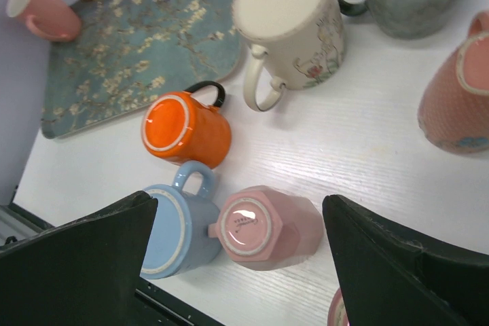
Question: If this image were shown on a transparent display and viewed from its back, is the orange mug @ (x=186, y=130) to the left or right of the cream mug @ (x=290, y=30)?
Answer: right

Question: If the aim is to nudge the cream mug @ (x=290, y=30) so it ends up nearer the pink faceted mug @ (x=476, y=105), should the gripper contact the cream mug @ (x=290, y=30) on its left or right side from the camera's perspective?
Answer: left

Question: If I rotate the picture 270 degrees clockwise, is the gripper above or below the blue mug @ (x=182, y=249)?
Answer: above

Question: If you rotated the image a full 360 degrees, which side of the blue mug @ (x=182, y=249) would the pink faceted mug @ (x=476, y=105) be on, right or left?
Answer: right

